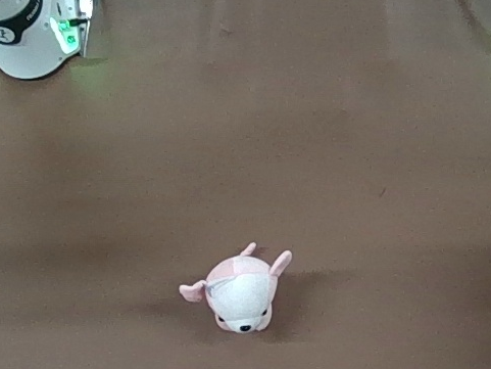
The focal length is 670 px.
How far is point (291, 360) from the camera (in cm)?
109.5
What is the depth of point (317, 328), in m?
1.109
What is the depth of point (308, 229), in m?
1.168
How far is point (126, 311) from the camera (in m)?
1.127
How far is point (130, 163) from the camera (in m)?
1.230
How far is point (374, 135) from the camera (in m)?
1.237
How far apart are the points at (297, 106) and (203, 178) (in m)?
0.222
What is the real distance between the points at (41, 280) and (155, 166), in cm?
28.5
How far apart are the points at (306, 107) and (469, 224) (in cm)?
36.7
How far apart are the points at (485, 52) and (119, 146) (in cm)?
72.2
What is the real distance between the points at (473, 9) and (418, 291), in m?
0.613
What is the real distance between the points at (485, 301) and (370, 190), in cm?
27.9
